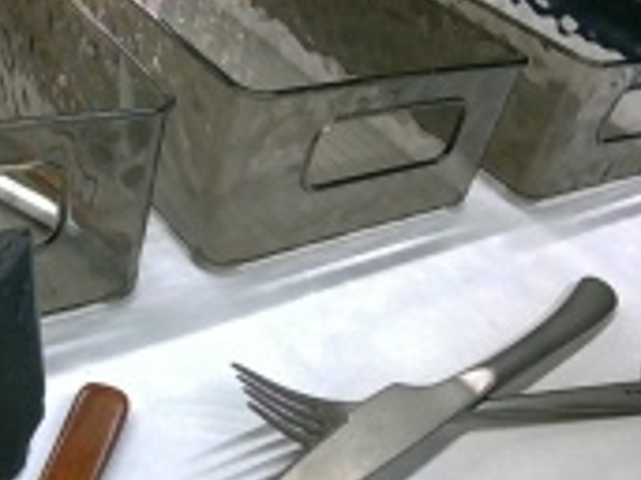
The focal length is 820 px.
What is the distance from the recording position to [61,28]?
29.2 centimetres

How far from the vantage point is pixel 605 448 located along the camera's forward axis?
0.28 metres

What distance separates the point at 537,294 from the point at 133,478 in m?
0.20

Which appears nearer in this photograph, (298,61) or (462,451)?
(462,451)

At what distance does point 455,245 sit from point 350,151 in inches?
2.77

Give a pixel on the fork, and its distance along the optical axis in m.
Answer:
[294,403], 0.258 m

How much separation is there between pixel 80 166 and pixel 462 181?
19.7 centimetres

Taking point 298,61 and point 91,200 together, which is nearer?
point 91,200

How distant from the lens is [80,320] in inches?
10.49

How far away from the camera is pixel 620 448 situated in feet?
0.94

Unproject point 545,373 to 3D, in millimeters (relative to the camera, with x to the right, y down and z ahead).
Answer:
(83, 49, 307)

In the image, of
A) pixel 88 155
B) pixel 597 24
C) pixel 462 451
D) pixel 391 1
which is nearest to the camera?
pixel 88 155

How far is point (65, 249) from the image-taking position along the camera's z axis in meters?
0.25

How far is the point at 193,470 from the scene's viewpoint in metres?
0.23

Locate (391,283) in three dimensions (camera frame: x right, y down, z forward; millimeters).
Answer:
(28, 17, 329)

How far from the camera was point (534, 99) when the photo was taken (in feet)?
1.27

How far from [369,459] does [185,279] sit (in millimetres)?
99

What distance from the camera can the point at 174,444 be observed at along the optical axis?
0.24 metres

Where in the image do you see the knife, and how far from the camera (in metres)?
(369, 451), 0.241 metres
